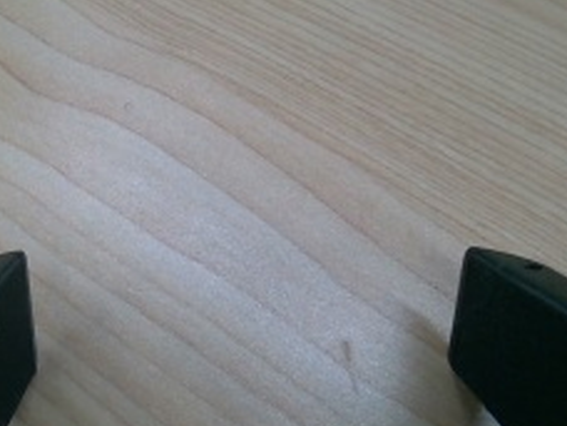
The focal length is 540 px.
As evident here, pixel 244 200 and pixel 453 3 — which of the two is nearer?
pixel 244 200

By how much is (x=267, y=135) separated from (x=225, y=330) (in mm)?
49

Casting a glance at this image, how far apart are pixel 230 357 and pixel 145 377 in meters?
0.016

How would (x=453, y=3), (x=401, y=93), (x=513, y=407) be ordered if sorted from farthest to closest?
(x=453, y=3)
(x=401, y=93)
(x=513, y=407)

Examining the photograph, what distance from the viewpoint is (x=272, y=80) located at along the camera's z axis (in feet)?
0.460

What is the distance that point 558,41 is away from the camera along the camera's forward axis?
0.162 m

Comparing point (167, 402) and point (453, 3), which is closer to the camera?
point (167, 402)

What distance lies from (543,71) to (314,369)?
104 millimetres

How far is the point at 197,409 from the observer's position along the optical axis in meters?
0.095

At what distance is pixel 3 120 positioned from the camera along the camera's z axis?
122mm

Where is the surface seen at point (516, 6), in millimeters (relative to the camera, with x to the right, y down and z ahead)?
(64, -58, 167)

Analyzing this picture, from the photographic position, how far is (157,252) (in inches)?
4.34

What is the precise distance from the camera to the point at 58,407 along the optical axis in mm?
91

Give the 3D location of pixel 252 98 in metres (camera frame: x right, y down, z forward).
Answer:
(-0.008, -0.028, 0.136)

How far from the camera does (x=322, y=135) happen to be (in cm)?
13.3

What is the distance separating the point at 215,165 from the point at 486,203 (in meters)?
0.061

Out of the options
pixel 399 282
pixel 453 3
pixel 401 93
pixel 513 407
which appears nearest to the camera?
pixel 513 407

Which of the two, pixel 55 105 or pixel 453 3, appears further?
pixel 453 3

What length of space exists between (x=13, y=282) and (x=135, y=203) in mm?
44

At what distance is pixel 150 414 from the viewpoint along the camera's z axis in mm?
93

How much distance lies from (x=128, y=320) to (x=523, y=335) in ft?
0.219

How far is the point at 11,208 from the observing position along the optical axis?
11.0cm

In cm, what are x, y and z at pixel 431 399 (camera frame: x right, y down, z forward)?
(2.7, 3.4, 10.3)
